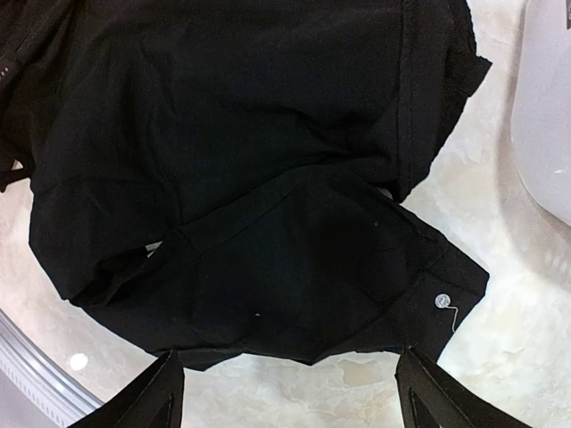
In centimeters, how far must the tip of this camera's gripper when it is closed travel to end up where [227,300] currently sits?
12.5

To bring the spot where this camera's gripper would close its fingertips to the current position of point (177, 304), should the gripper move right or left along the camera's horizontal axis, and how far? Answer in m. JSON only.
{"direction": "left", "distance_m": 0.083}

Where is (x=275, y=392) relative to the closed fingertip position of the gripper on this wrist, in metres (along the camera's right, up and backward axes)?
(-0.012, -0.106, -0.143)

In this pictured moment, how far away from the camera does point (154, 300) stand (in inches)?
8.31

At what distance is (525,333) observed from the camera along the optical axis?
0.203 metres

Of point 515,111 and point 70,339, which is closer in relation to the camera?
point 515,111

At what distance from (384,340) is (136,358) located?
9.15 inches

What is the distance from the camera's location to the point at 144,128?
221 millimetres

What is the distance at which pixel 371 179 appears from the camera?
0.662 feet

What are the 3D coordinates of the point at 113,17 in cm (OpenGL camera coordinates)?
(-17.7, 20.0, -23.1)

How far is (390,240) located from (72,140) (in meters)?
0.256

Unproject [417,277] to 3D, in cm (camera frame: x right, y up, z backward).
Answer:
(9.3, -4.6, -20.2)

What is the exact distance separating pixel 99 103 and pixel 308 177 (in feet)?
0.620

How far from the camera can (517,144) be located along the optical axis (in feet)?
0.612

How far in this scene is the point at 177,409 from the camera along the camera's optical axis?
84mm

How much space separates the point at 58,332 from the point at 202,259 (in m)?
0.241

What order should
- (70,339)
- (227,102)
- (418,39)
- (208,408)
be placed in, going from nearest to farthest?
(418,39)
(227,102)
(208,408)
(70,339)

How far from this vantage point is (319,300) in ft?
0.673

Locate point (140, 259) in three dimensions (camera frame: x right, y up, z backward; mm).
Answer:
(-115, -37, -218)

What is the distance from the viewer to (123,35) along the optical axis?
0.227 m

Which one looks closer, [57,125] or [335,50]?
[335,50]

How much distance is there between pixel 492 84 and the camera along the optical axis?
0.648 feet

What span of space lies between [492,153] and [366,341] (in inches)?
6.90

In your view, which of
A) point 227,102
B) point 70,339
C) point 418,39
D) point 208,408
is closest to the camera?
point 418,39

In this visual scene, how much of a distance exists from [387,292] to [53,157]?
0.279 meters

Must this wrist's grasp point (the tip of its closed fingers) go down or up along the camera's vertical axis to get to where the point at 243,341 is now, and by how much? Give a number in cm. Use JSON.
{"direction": "down", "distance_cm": 3.9}
